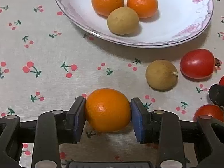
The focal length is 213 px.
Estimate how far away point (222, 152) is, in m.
0.062
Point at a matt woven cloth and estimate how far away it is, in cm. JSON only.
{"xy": [2, 38], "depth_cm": 20.8}
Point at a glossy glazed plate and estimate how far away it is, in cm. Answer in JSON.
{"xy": [204, 21], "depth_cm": 20.6}
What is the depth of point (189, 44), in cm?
22.9
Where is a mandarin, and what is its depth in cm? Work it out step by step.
Location: (108, 110)
Edges: (108, 88), (108, 132)
Apparent size = 132 - 88 = 44 px
True size ≈ 3.1 cm
Distance = focal length * true size / apparent size = 213 * 3.1 / 44 = 15.0 cm
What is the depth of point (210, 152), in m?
0.066
